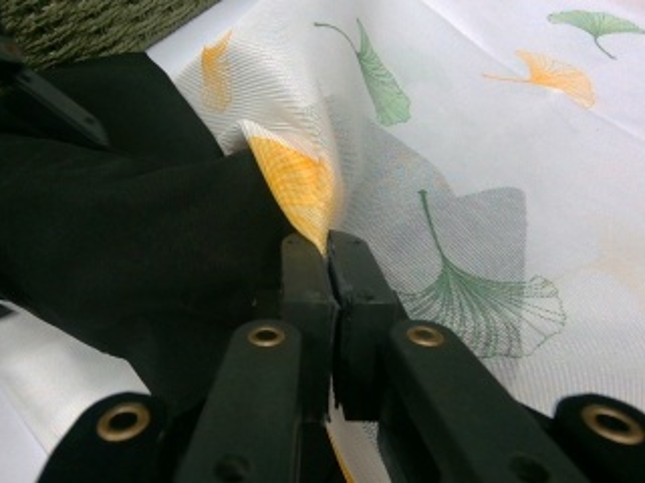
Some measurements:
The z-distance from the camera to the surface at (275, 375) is 6 cm.
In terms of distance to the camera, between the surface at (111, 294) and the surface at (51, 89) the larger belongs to the surface at (51, 89).
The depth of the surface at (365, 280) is 9 cm.
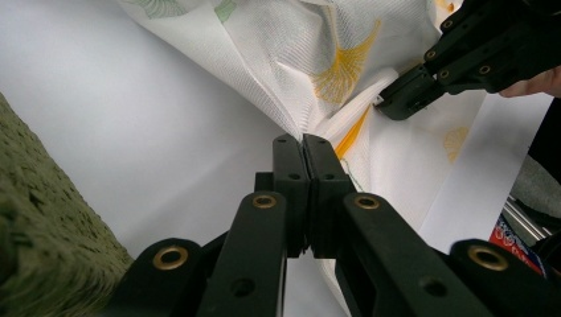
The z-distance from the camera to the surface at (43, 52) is 18 cm.
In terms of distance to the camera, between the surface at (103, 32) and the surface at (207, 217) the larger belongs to the surface at (103, 32).
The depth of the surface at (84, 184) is 15 cm.
